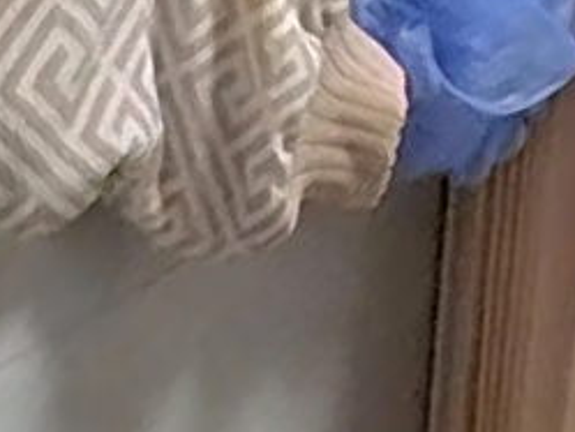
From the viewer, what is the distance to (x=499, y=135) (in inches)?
21.66

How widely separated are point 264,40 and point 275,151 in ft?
0.12

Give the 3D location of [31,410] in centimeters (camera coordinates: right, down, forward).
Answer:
(-8.5, 6.5, 48.4)

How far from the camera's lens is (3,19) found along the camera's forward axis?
15.01 inches

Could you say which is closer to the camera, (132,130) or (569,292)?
(132,130)

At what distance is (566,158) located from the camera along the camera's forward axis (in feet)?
1.93

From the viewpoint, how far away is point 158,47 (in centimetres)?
43.7

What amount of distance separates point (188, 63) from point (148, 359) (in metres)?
0.14

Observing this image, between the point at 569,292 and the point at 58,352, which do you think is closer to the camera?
the point at 58,352

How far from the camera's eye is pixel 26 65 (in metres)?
0.39

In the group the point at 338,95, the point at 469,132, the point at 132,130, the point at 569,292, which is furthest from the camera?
the point at 569,292

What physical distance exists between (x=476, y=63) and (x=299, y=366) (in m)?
0.20

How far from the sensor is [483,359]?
2.271 ft

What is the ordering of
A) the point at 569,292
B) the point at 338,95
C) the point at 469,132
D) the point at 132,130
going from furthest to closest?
the point at 569,292
the point at 469,132
the point at 338,95
the point at 132,130

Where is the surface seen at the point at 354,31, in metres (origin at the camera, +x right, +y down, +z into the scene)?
(0.023, -0.062, 0.467)

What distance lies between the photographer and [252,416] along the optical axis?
619mm

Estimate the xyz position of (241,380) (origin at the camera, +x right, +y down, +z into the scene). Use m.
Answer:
(-0.019, 0.070, 0.602)

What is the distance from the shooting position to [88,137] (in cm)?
40.6

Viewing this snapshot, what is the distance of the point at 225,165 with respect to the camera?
454 millimetres

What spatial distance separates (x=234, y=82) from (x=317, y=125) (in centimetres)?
3.1

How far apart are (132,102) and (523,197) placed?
0.827 ft

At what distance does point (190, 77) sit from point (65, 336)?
0.343 feet

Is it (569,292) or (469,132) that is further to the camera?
(569,292)
